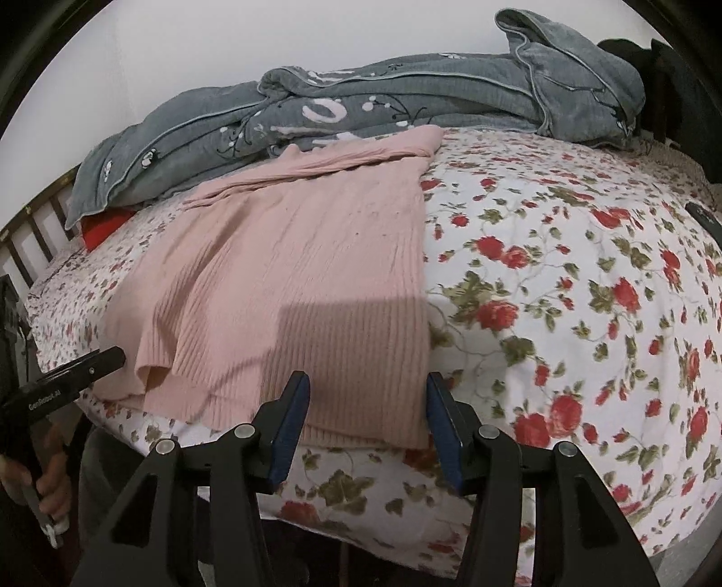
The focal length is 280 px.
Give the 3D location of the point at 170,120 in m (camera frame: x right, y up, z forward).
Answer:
(-0.529, 0.505, 0.479)

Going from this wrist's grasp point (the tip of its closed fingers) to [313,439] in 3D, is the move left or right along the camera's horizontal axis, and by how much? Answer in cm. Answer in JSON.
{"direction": "left", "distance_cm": 2.6}

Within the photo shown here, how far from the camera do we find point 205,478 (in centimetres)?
6.1

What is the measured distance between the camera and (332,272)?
150 millimetres

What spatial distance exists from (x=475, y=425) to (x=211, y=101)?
33.34 inches

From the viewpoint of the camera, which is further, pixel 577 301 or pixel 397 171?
pixel 397 171

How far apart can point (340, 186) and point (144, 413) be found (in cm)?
25.6

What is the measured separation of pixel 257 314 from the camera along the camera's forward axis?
14.7cm

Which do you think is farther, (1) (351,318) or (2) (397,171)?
(2) (397,171)

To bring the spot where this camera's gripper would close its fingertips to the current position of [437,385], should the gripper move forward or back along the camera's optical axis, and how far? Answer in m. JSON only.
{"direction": "back", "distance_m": 0.027}

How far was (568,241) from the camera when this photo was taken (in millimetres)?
129

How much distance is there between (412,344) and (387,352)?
0.011 meters

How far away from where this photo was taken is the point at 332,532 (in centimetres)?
9.0

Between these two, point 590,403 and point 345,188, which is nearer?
point 590,403

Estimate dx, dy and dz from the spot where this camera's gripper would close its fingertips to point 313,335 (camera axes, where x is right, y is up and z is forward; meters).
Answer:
(-0.026, 0.023, 0.001)

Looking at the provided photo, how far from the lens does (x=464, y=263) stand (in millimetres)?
138

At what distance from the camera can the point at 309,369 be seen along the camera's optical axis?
0.125 metres

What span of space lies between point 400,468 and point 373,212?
0.510 ft

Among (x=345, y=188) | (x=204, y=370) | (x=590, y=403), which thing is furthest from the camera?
(x=345, y=188)

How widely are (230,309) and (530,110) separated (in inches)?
24.69

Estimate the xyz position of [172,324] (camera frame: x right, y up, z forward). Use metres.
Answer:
(-0.139, -0.012, 0.163)

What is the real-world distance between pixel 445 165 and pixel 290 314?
0.731 ft

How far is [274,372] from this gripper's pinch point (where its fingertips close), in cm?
4.7

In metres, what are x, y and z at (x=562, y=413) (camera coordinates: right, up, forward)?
(0.089, -0.049, 0.098)

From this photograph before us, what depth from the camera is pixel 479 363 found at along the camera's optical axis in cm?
11.6

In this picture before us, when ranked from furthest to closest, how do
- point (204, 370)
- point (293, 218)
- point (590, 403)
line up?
point (293, 218) → point (204, 370) → point (590, 403)

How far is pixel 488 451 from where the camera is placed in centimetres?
6.7
